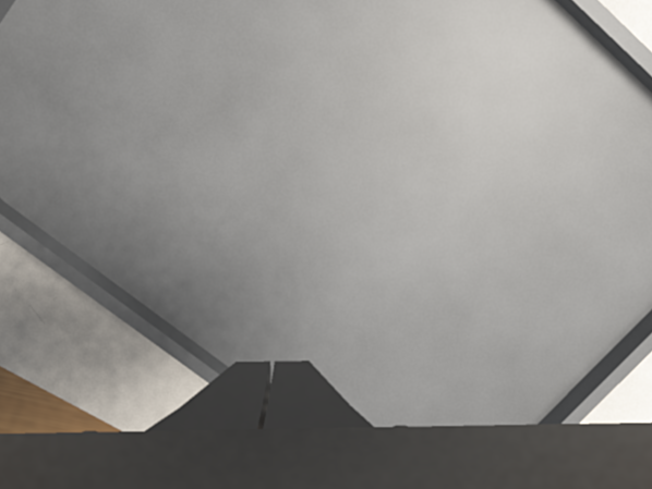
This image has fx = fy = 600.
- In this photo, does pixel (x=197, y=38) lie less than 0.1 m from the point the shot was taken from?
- no
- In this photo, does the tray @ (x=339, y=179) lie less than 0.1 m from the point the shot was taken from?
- no
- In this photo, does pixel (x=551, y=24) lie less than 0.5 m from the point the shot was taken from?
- yes
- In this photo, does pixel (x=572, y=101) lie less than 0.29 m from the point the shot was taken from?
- yes
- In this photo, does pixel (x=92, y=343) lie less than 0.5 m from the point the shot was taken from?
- yes
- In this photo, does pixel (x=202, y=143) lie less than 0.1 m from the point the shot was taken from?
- no
